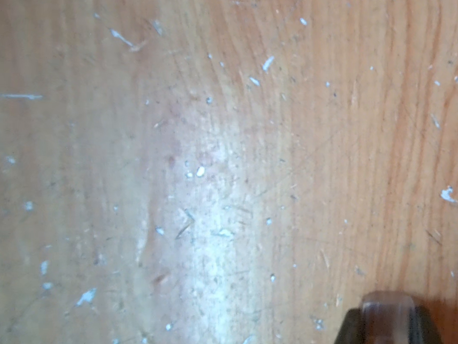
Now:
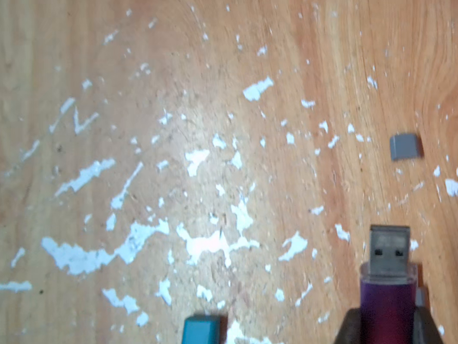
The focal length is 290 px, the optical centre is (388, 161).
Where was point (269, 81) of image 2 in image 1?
out of view
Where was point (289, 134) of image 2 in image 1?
out of view
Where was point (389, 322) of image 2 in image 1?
moved
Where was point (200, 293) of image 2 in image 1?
out of view
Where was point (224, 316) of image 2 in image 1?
out of view
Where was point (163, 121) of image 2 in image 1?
out of view
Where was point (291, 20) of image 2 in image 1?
[148, 237]
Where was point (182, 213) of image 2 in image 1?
out of view
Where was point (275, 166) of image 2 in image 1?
out of view
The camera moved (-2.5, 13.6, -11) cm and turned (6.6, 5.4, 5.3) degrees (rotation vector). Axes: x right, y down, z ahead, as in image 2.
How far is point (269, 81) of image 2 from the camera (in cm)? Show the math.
Match in image 1: out of view, so can't triangulate
Depth by eye ≈ 19.4 cm
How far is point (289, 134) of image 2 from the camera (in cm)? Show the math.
Match in image 1: out of view, so can't triangulate
Depth by eye ≈ 19.1 cm
